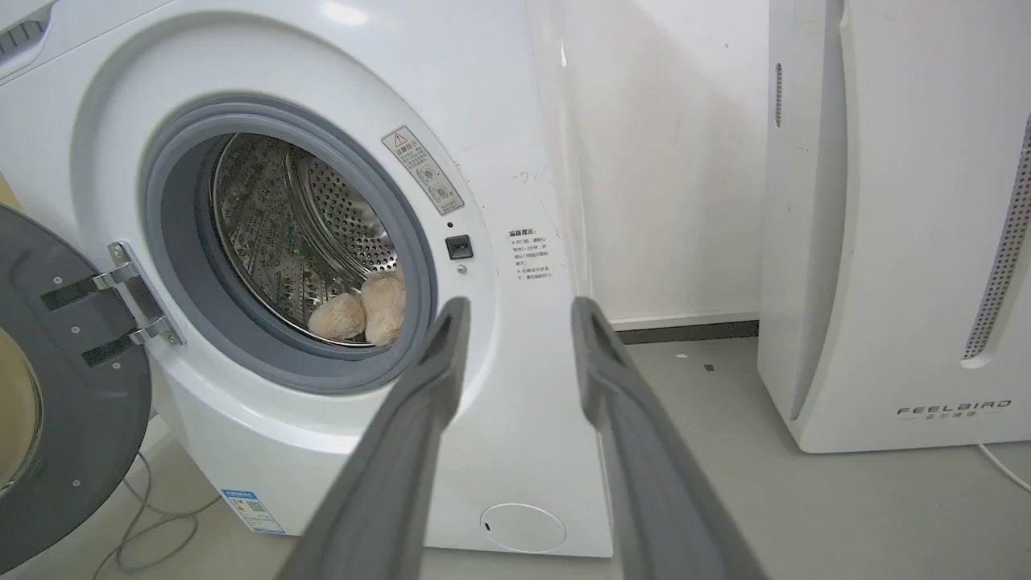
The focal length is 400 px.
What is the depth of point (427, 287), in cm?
39.9
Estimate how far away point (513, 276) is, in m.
0.356
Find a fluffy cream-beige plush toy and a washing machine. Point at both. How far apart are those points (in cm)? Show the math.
Fluffy cream-beige plush toy: pixel (334, 323), depth ≈ 58.2 cm
Washing machine: pixel (188, 218), depth ≈ 46.7 cm
Gap in the image plane ≈ 18.7 cm
Depth gap = 58.2 - 46.7 = 11.5 cm
Distance = √(gap in the image plane² + depth gap²) = √(18.7² + 11.5²) = 22.0 cm
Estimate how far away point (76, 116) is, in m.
0.365
